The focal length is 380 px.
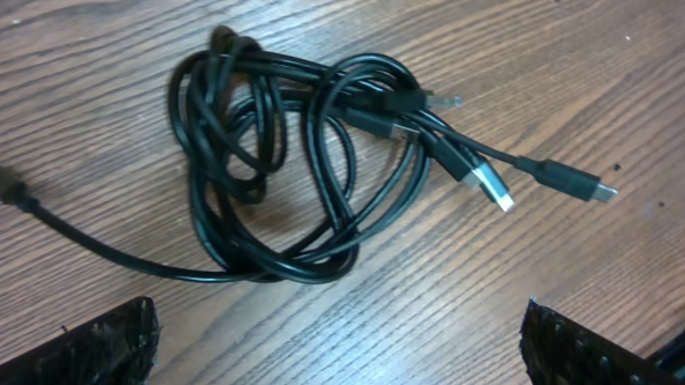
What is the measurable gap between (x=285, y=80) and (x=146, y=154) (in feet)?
0.26

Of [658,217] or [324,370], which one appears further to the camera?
[658,217]

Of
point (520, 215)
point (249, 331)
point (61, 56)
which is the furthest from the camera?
point (520, 215)

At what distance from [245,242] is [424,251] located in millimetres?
116

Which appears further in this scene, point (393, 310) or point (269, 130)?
point (393, 310)

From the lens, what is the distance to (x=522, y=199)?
0.24m

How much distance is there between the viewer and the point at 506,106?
9.08 inches

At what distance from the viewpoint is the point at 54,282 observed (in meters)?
0.19

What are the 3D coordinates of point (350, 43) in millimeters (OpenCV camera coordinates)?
(4, -82, 205)

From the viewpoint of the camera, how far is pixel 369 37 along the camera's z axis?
0.679 ft

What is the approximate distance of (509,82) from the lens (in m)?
0.23

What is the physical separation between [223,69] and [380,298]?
0.515 ft

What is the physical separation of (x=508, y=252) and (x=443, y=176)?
70 mm

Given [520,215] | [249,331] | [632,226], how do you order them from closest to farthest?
1. [249,331]
2. [520,215]
3. [632,226]

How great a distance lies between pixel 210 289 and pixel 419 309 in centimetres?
12.6

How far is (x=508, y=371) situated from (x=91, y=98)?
0.30m

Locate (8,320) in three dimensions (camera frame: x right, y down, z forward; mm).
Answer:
(-166, 64, 188)

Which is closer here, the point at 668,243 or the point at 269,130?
the point at 269,130

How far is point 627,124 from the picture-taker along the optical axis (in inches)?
9.92

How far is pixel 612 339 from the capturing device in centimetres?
27.4

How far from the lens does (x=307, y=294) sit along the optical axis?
219mm

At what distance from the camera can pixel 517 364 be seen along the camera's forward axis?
25.8 cm

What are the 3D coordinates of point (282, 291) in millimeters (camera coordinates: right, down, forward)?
(-34, 57, 216)
